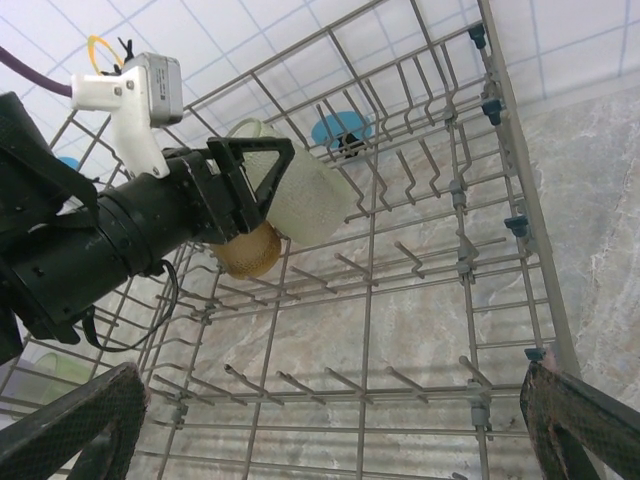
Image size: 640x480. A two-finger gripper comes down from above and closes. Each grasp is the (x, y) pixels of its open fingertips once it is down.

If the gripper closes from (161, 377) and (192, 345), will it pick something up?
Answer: No

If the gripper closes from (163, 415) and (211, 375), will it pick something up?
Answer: Yes

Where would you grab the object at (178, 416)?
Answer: [[168, 408], [206, 379]]

